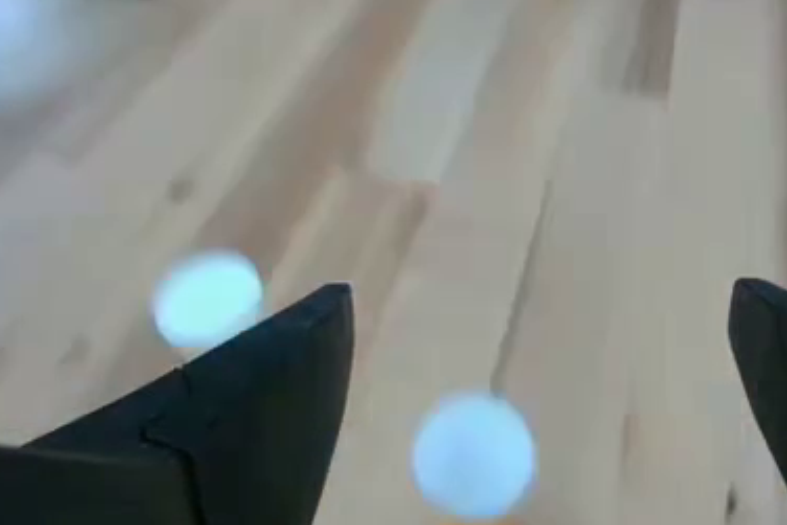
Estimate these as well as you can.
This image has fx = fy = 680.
Test: the white round cap @ column 476, row 461 width greater than 0.05 meters?
No
What's the depth of the white round cap @ column 476, row 461 in this frame?
0.143 meters
